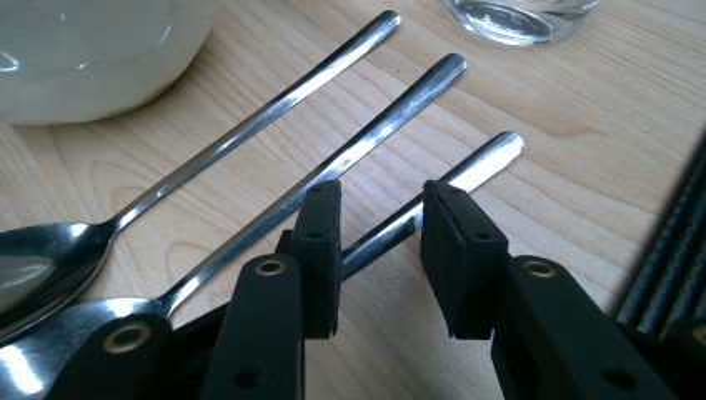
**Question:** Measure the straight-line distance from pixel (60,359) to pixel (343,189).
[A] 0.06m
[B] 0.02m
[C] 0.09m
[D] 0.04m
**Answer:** C

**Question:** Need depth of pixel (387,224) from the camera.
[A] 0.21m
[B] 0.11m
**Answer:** B

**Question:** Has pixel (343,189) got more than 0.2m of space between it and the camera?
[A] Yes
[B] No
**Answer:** B

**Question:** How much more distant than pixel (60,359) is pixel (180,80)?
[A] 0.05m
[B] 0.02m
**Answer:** A

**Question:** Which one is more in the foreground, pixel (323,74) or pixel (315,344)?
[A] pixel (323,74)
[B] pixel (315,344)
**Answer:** B

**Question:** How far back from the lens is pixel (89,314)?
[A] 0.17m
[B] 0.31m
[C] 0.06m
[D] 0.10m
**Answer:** D

